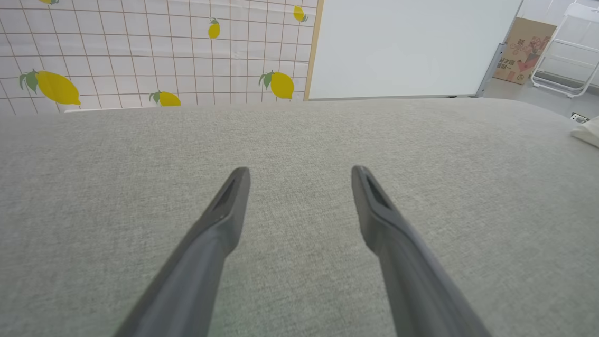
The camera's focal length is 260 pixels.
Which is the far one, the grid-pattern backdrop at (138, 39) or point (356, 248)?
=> The grid-pattern backdrop at (138, 39)
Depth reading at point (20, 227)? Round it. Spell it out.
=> Five inches
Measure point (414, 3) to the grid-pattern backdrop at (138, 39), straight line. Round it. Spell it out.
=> Thirty-nine inches
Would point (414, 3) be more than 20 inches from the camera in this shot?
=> Yes
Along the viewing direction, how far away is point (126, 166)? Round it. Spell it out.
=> Seven inches
